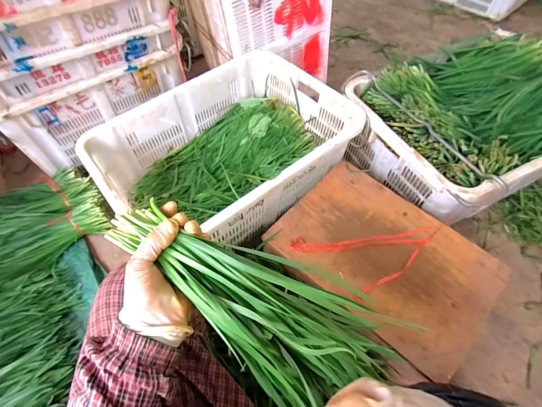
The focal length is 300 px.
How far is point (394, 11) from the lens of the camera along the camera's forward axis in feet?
5.867

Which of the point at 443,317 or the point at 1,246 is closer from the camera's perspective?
the point at 443,317

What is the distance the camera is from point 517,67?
0.883 metres

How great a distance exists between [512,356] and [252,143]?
93.1cm

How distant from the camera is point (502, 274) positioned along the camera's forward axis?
2.190 feet

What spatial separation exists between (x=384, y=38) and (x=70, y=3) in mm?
1458

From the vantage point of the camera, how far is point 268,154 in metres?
0.964

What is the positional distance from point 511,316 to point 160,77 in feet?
4.258

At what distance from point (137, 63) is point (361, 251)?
34.49 inches

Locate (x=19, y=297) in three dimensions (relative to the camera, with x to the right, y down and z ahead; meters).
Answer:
(-0.719, 0.269, 0.775)

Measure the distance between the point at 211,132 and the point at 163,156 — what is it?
17.9cm

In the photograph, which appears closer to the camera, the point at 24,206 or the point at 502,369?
the point at 502,369

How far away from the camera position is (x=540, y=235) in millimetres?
1012

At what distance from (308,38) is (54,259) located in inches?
44.40

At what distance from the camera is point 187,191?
87.7 centimetres

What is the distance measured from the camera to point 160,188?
887 mm

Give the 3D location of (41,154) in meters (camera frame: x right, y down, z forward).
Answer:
(-0.780, -0.166, 0.956)

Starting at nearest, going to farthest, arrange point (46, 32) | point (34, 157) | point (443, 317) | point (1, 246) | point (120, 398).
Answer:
point (120, 398)
point (443, 317)
point (46, 32)
point (1, 246)
point (34, 157)

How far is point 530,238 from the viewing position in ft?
3.334

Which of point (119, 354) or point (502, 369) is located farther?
point (502, 369)

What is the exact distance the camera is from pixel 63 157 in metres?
0.994

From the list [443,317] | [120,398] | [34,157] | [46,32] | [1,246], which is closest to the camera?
[120,398]

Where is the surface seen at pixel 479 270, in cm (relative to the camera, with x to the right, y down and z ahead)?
(44.9, 14.7, 67.6)
